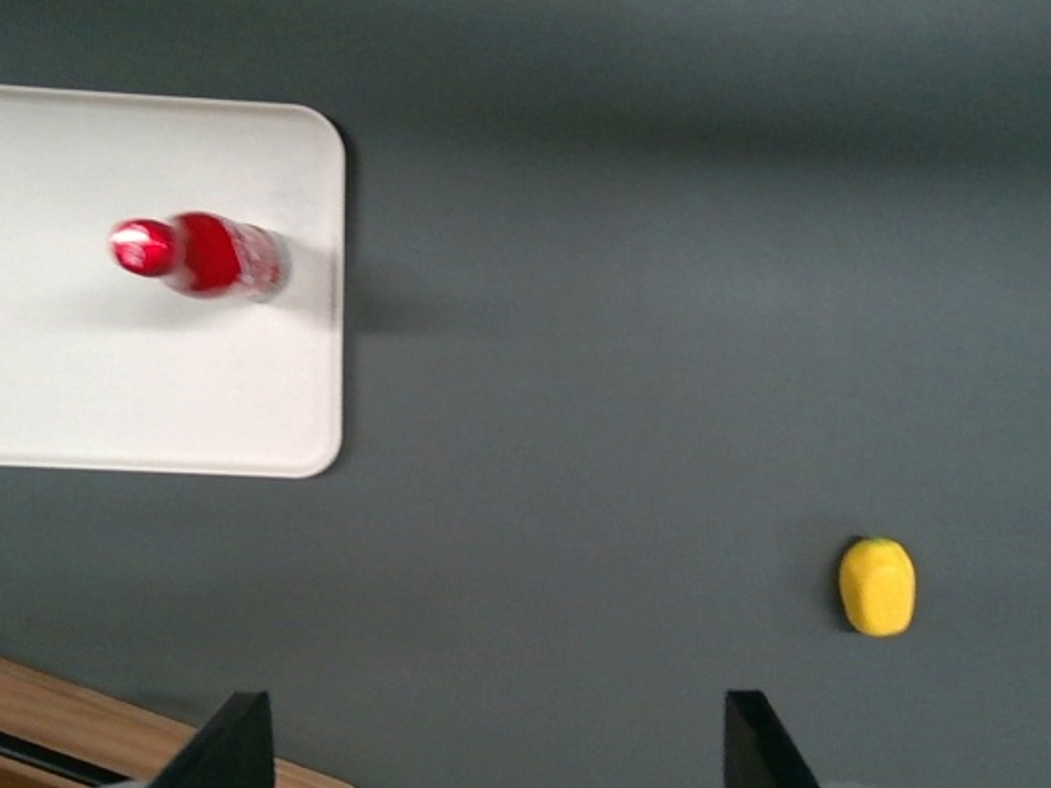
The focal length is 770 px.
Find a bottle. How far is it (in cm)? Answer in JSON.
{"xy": [206, 256], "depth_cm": 42.4}
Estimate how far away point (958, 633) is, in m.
0.643
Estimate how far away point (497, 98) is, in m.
0.547
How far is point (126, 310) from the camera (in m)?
0.556
